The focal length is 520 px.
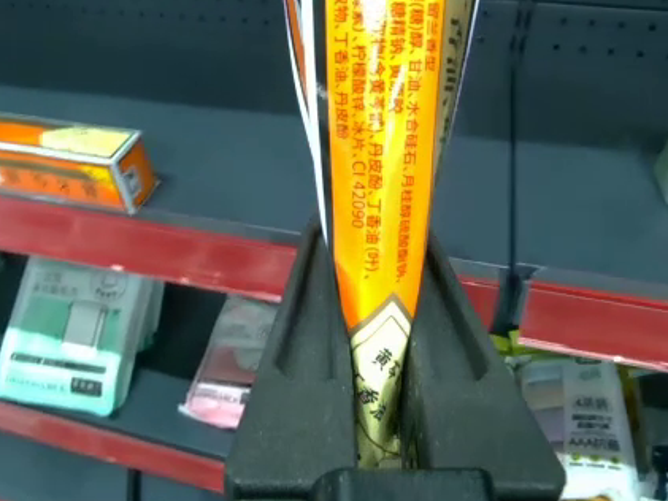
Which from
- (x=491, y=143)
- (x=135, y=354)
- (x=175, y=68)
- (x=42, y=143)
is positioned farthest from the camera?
(x=135, y=354)

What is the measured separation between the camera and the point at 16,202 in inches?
14.96

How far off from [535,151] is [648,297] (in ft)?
0.487

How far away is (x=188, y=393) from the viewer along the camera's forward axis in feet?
2.234

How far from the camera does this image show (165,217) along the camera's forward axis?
350 millimetres

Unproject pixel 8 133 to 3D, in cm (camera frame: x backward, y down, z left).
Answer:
(-34.7, -7.9, 22.1)

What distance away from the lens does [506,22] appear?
0.496m

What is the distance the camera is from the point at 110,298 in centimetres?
71.0

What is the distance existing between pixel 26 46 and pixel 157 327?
0.412 m

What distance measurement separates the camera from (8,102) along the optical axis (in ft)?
1.645

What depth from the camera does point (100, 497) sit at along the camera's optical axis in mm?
978

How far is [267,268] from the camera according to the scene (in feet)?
1.121

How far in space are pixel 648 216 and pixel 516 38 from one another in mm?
242

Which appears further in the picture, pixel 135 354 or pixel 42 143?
pixel 135 354

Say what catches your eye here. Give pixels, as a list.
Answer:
- held orange carton [378,83]

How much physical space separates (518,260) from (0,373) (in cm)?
69.9

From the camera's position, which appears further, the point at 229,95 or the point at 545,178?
the point at 229,95

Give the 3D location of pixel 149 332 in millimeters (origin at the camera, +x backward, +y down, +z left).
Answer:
(-758, 119, 269)
